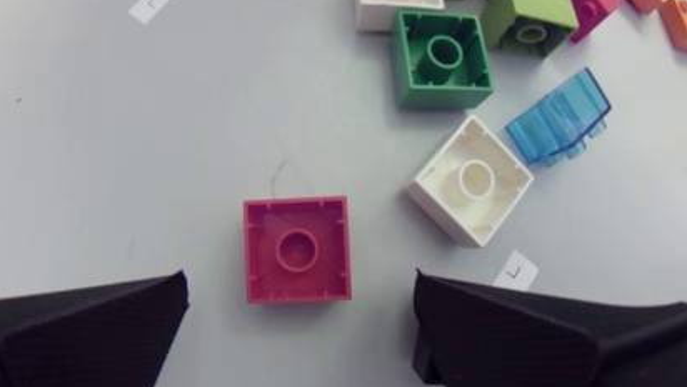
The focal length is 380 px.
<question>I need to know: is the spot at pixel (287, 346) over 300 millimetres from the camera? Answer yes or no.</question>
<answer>no</answer>
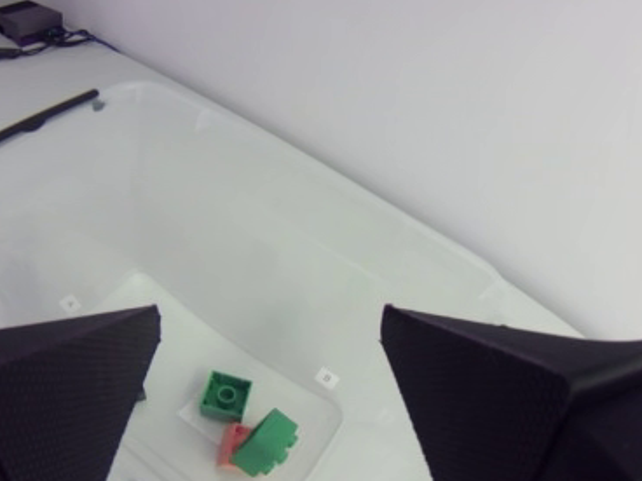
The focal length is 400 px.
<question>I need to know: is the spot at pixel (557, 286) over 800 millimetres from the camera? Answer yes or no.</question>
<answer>no</answer>
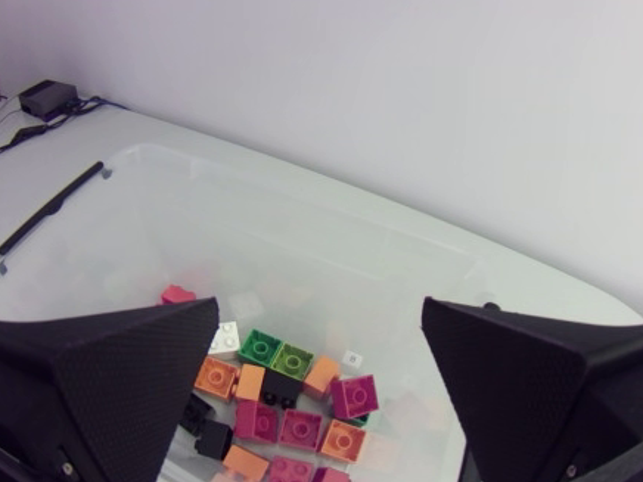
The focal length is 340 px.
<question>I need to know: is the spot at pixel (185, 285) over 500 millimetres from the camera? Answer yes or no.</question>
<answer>no</answer>
